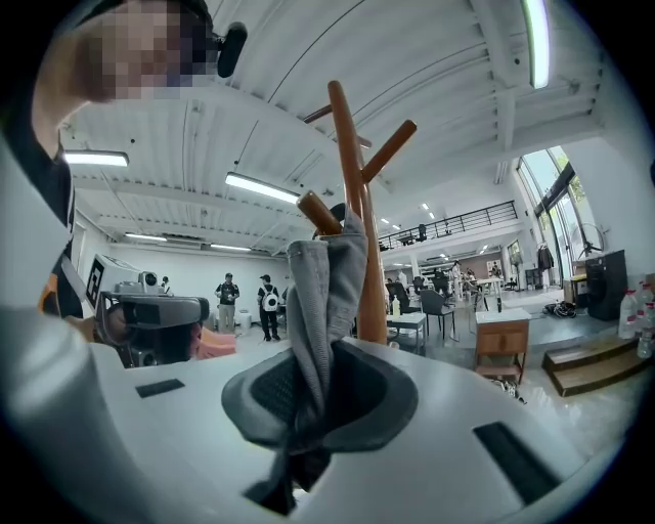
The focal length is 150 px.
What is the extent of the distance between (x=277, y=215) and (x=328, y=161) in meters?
1.682

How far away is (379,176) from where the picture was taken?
84.93 inches

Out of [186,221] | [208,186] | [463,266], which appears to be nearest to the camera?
[208,186]

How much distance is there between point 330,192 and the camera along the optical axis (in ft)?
6.678

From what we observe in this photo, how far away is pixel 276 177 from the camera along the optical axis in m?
2.078

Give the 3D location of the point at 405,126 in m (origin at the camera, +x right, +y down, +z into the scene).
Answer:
(0.092, -0.154, 0.135)

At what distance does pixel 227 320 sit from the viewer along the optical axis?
3216 mm

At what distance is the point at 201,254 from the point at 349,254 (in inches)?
213.36

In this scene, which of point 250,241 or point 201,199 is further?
point 250,241

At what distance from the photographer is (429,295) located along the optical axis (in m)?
2.125

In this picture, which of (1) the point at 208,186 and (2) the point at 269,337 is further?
(2) the point at 269,337

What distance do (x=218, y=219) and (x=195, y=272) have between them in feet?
6.814

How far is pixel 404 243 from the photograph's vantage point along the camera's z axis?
5660 millimetres

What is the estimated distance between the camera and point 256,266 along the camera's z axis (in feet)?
15.924

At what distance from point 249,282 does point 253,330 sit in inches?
59.53

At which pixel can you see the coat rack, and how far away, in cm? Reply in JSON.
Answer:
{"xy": [348, 154], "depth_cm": 18.9}

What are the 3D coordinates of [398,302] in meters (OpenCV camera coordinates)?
(1.087, 0.656, 2.175)

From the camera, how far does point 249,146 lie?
4.748 feet

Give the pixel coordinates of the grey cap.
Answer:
(330, 297)
